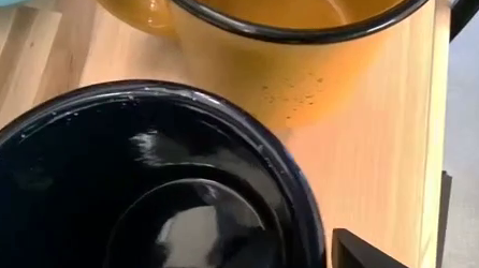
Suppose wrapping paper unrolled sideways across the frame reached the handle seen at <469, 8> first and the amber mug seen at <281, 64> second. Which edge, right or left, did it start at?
Right
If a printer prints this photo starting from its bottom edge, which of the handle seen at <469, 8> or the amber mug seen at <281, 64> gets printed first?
The amber mug
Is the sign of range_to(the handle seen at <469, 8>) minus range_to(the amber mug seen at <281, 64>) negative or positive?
Positive
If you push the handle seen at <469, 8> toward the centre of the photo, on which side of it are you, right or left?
Right
